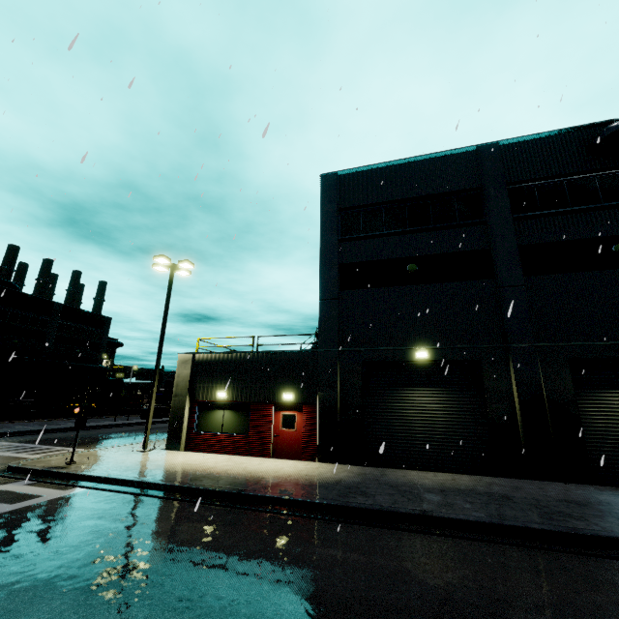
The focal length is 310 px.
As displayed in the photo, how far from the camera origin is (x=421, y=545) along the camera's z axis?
645 centimetres

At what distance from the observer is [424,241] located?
15.0 meters

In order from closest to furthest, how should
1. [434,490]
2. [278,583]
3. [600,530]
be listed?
[278,583]
[600,530]
[434,490]

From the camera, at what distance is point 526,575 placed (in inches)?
213

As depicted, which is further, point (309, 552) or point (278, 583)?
point (309, 552)

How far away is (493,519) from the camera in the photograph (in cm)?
719

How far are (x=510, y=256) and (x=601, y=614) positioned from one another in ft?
39.9

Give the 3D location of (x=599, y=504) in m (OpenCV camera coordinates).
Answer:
(8.03, 5.40, 8.58)

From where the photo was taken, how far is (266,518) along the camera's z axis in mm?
7723

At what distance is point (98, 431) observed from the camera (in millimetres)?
25219

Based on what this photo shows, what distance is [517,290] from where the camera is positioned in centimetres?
1305

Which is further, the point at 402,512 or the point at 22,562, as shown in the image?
the point at 402,512

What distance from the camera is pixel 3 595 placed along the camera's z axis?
4578 millimetres

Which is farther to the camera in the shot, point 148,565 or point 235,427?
point 235,427

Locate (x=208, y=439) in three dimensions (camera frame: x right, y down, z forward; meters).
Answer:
(-5.03, 6.48, 15.41)

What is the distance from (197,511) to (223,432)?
24.3ft

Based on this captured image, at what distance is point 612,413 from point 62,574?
655 inches

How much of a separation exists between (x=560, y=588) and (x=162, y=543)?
285 inches

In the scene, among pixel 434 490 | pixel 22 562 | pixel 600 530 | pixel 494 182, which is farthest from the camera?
pixel 494 182

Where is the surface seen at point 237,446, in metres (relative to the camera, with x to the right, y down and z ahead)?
(-3.47, 6.58, 14.89)

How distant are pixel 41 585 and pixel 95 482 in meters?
6.35

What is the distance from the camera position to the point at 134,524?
7.20 m

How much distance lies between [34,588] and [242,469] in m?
7.47
